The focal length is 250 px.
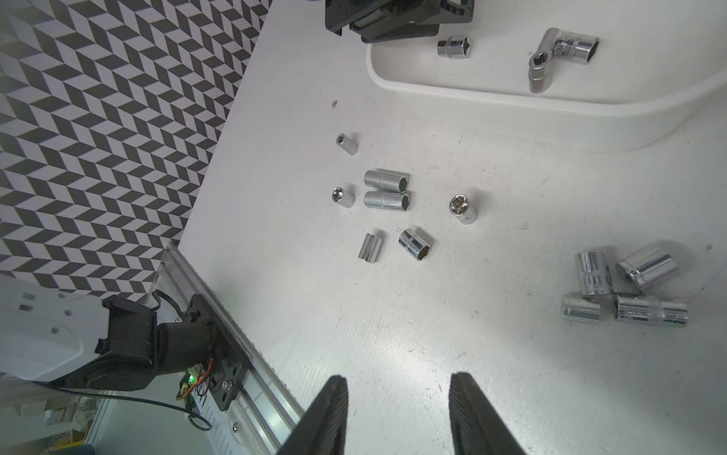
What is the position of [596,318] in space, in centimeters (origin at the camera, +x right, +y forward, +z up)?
(13.1, 15.0, -4.6)

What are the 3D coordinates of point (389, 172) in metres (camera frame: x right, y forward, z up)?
(0.016, 0.262, 0.060)

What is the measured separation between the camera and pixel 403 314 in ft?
0.74

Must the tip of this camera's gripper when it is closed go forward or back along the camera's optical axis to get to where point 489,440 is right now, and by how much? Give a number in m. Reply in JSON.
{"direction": "back", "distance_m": 0.035}

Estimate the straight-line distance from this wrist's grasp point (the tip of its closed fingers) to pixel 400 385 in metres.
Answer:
0.14

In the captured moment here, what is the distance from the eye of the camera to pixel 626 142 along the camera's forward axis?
0.15 meters

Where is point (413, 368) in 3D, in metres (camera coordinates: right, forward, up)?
(0.032, 0.210, -0.103)

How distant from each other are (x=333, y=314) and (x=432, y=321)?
107mm

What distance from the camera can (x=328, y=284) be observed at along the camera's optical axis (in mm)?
278

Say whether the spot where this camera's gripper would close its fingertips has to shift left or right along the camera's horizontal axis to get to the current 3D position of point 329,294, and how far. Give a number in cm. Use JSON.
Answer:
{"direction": "left", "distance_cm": 5.3}

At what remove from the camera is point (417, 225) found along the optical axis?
0.24m

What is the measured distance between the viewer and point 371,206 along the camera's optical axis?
0.838ft

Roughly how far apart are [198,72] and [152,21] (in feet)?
0.28

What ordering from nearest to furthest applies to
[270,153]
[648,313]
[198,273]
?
[648,313], [270,153], [198,273]

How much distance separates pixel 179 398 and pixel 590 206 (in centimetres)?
49.4

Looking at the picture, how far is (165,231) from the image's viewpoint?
537 millimetres

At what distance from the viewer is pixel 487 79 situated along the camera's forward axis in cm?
22.6

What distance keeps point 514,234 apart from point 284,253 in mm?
259

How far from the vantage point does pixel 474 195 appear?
0.21 meters

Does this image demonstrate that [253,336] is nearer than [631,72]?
No

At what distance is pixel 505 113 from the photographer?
163 mm

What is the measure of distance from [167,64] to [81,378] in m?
0.48

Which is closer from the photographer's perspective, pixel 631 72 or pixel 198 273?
pixel 631 72

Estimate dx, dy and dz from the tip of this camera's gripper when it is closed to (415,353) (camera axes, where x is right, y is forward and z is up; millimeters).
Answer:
(29, 118, -41)

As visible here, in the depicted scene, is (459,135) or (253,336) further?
(253,336)

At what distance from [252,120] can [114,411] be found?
23.17 inches

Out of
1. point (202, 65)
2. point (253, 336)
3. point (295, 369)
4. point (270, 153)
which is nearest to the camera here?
point (295, 369)
